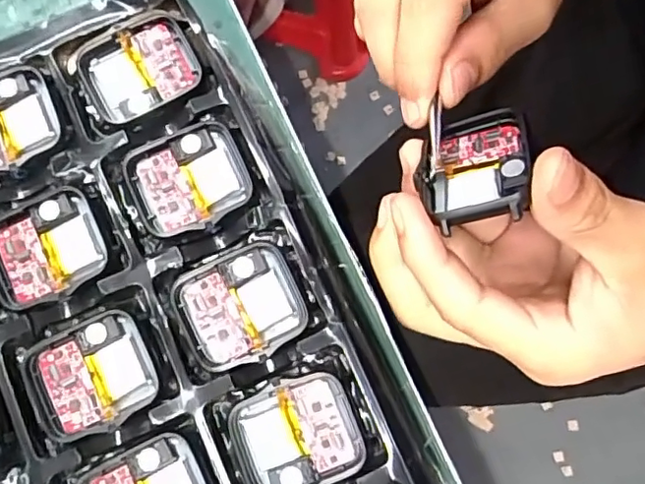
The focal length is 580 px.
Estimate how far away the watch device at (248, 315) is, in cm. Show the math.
Endpoints: (187, 341), (298, 288)
Physical size ≈ 4.4 cm
Size in the image = sqrt((298 - 187)^2 + (341 - 288)^2) = 123 px
Depth = focal length * physical size / size in the image = 580 * 4.4 / 123 = 20.7 cm
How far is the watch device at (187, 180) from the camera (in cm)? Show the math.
Endpoints: (134, 203), (242, 159)
Physical size ≈ 4.4 cm
Size in the image = sqrt((242 - 134)^2 + (203 - 159)^2) = 117 px
Depth = focal length * physical size / size in the image = 580 * 4.4 / 117 = 21.8 cm
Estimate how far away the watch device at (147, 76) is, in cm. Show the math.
Endpoints: (88, 94), (187, 40)
Physical size ≈ 4.4 cm
Size in the image = sqrt((187 - 88)^2 + (94 - 40)^2) = 113 px
Depth = focal length * physical size / size in the image = 580 * 4.4 / 113 = 22.6 cm
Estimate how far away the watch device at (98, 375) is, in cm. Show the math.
Endpoints: (32, 407), (148, 349)
Physical size ≈ 4.6 cm
Size in the image = sqrt((148 - 32)^2 + (407 - 349)^2) = 130 px
Depth = focal length * physical size / size in the image = 580 * 4.6 / 130 = 20.5 cm
